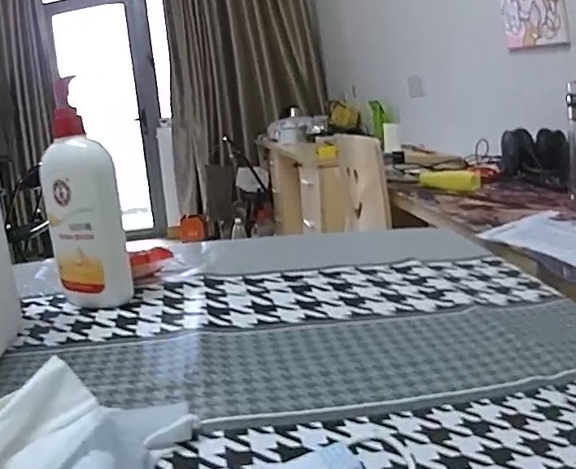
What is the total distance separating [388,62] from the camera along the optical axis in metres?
2.364

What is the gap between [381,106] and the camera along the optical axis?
2.545 meters

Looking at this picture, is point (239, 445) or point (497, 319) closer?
point (239, 445)

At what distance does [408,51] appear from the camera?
210.9 cm

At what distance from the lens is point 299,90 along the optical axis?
361.1 centimetres

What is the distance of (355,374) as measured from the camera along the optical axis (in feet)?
0.916

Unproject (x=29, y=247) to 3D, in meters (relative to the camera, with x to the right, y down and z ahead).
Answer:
(-1.645, 0.036, 2.916)

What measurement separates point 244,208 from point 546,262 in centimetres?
270.3

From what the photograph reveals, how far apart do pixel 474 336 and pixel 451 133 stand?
1641 mm

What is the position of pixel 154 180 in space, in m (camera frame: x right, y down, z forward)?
(-1.010, -0.434, 3.754)

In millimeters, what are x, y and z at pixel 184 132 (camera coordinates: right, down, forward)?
(-727, -762, 3569)

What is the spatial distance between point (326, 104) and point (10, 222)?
2521 millimetres

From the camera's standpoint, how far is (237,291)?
0.419 metres

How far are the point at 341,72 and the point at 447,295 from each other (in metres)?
3.027

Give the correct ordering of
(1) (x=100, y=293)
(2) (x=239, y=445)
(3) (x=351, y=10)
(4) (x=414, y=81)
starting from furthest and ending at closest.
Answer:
(3) (x=351, y=10), (4) (x=414, y=81), (1) (x=100, y=293), (2) (x=239, y=445)

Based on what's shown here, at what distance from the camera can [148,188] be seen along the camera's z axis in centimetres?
377.1

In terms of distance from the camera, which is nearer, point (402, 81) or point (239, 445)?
point (239, 445)

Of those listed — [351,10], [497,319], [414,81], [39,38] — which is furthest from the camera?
[39,38]

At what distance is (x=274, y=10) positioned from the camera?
137.79 inches

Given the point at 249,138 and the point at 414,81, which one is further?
the point at 249,138

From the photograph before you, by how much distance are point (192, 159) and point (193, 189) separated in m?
0.224

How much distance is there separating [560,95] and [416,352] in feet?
3.813

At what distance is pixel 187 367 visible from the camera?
288 mm
